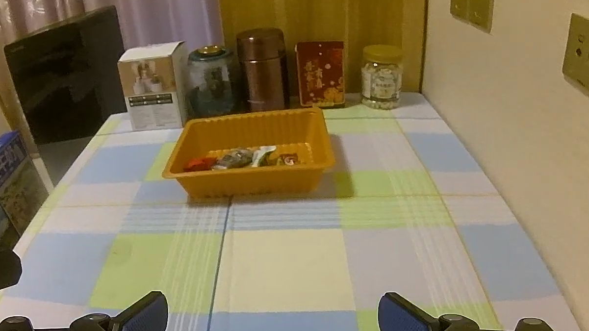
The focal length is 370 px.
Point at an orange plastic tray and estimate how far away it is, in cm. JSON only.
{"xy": [299, 131], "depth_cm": 71.8}
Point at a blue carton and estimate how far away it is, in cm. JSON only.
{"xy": [5, 171], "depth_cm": 89.8}
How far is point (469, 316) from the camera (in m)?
0.386
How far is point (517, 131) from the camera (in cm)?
48.8
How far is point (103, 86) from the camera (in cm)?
100.4
